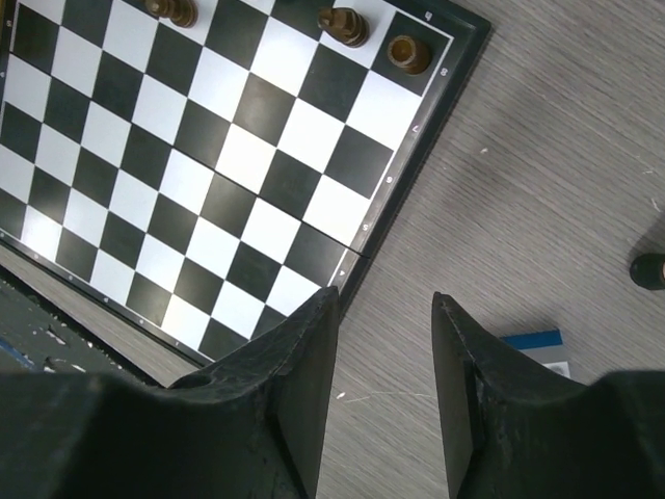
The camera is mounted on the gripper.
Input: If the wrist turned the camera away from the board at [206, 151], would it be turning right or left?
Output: right
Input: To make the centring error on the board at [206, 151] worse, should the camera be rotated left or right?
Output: right
